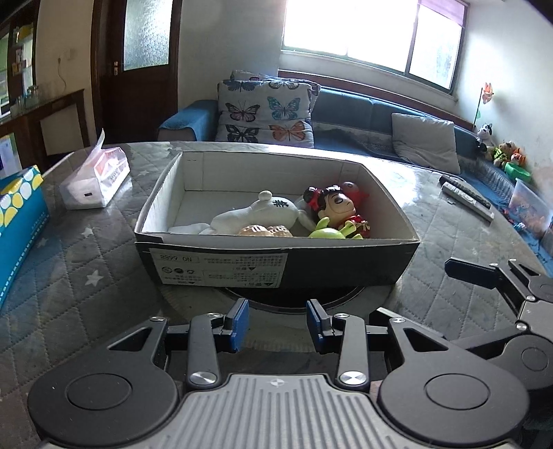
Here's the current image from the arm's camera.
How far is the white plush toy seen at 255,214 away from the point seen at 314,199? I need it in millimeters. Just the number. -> 72
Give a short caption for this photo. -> Gripper facing a box of toys
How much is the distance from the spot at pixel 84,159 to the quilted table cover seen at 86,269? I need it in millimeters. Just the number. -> 424
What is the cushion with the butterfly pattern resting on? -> The butterfly cushion is resting on the blue sofa.
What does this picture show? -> A black gripper reaches towards an open box of soft toys on a grey covered table, with a blue sofa and a window in the background.
